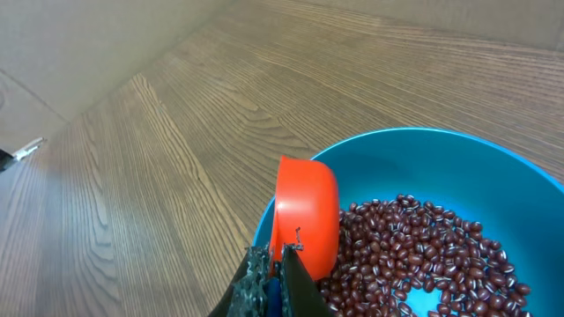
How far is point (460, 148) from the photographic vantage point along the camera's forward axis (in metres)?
0.173

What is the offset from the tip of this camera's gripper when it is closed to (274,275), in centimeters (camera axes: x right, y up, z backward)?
(-0.1, 0.2, 1.5)

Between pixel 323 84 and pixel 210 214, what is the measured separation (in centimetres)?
24.1

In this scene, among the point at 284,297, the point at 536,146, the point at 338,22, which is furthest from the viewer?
the point at 338,22

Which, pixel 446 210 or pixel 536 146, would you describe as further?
pixel 536 146

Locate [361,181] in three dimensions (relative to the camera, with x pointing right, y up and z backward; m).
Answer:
(0.064, -0.019, -0.222)

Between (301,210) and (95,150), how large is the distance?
23.63 inches

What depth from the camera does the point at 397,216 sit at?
20.9cm

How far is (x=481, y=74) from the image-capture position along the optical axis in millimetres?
321

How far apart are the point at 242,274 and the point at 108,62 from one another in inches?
32.68

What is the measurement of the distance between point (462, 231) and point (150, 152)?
1.517 ft

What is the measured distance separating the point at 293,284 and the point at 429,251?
0.152 m

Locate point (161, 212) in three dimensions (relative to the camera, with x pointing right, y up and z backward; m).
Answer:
(-0.160, -0.075, -0.387)

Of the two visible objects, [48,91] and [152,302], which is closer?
[152,302]

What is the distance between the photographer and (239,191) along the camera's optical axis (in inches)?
13.99

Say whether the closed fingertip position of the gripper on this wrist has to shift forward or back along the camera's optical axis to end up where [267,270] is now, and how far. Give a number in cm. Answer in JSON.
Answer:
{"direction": "back", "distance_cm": 2.1}

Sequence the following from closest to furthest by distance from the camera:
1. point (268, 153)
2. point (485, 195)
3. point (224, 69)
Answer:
point (485, 195) < point (268, 153) < point (224, 69)

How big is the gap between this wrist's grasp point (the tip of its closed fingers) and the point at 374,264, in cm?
12.2

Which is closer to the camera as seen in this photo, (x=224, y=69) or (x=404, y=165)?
(x=404, y=165)

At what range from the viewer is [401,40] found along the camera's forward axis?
1.354ft

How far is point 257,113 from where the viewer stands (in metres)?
0.439

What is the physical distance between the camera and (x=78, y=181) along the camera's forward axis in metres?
0.528

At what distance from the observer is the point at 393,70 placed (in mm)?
380

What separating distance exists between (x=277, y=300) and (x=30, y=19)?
83.9 cm

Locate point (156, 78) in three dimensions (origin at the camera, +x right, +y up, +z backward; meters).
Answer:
(-0.295, 0.188, -0.683)

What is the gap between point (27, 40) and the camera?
2.079 feet

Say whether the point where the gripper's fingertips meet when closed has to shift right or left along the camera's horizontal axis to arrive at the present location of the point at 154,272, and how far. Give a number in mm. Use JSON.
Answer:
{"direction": "left", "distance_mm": 145}
